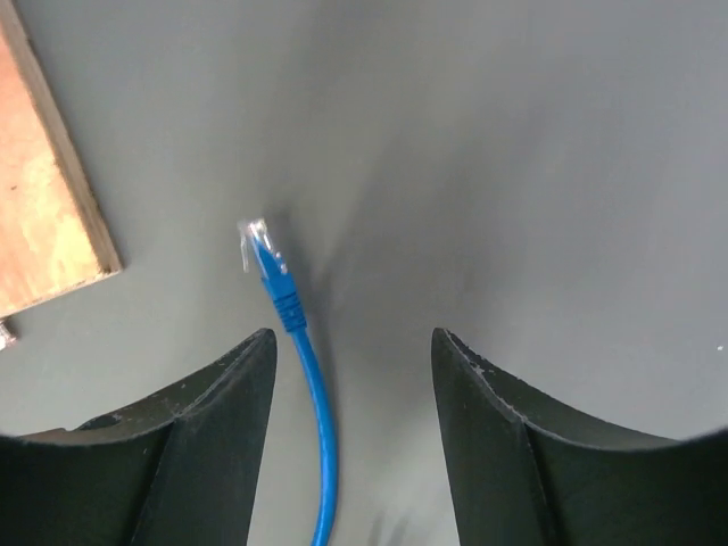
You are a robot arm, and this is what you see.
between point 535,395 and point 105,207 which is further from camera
point 105,207
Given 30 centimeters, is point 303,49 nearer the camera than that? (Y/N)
Y.
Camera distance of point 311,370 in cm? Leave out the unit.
16.9
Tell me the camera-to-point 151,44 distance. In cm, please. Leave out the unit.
16.1
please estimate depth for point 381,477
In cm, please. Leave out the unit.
17.7
